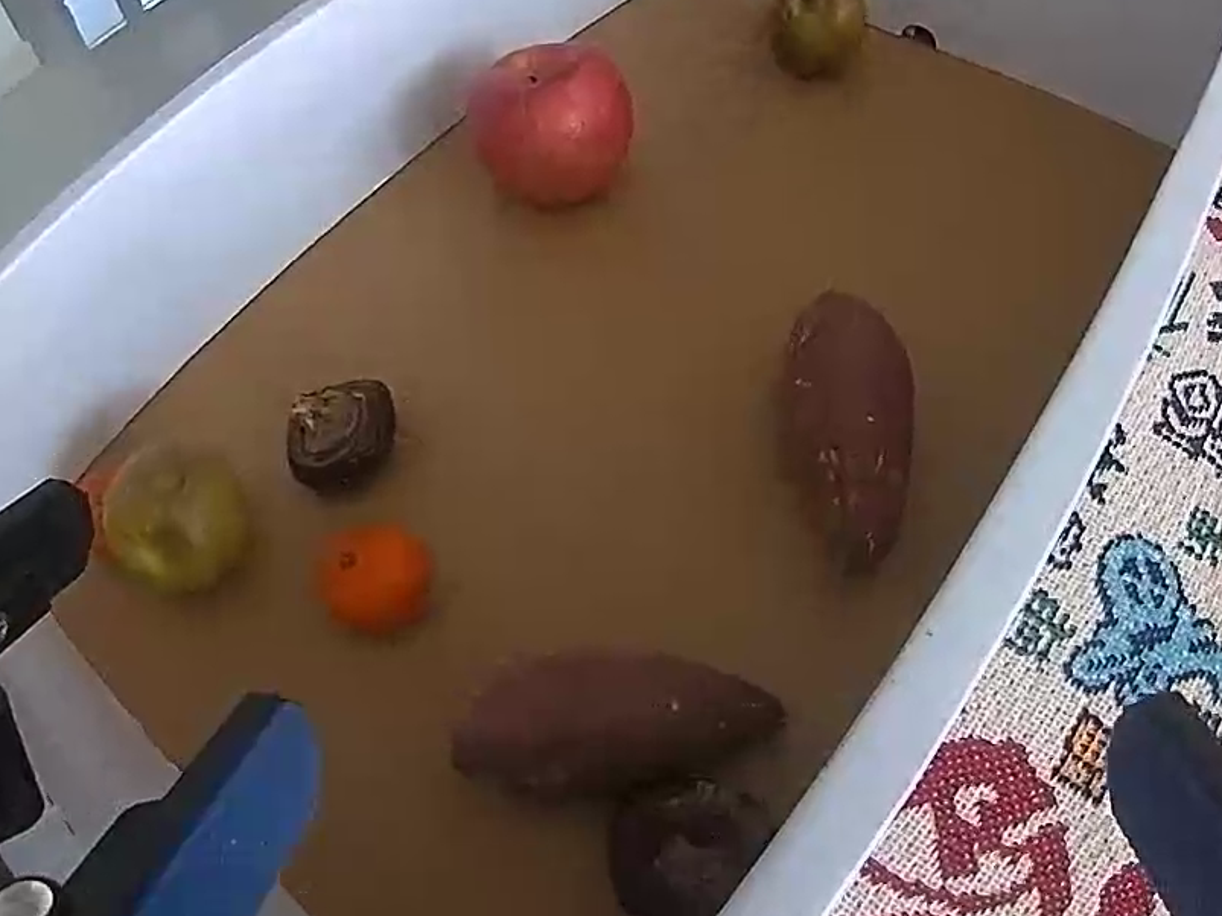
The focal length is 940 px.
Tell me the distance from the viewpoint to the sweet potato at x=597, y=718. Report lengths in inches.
9.0 inches

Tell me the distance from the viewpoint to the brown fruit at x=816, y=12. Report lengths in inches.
15.1 inches

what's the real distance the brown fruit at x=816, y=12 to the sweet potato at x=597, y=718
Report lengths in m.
0.311 meters

